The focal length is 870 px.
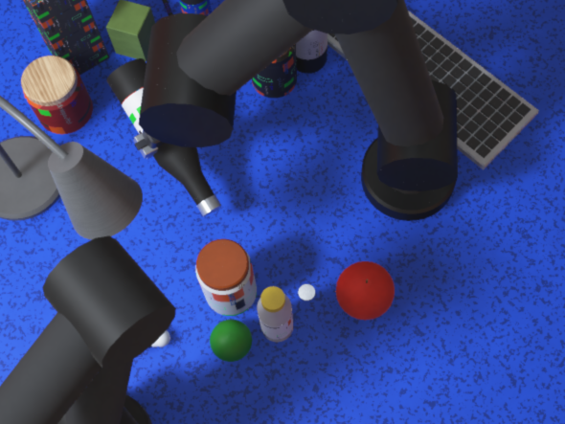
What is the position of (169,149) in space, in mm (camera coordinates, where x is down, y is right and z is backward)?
(-84, -152, -1181)

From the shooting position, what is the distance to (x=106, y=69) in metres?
1.37

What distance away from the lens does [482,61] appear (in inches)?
53.12

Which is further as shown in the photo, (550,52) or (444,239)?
(550,52)

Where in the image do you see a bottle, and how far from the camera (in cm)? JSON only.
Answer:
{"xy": [275, 314], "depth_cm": 108.7}

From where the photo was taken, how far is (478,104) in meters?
1.30

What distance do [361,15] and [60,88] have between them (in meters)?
0.58

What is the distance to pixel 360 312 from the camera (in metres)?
1.15

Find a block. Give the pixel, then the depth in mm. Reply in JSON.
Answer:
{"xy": [130, 29], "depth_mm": 1306}

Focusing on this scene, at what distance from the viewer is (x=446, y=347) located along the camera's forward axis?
1.18 metres

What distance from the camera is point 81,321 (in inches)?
30.44

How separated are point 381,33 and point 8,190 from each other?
0.66 meters

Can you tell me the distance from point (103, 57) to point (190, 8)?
0.530 ft

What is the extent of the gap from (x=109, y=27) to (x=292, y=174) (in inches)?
13.86

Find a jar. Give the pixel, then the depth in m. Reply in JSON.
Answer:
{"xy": [56, 95], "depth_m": 1.237}

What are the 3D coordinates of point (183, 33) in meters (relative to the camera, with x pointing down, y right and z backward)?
(-0.196, -0.109, -0.957)

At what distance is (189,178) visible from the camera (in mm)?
1192

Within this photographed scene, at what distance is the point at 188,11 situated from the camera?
1.33 meters
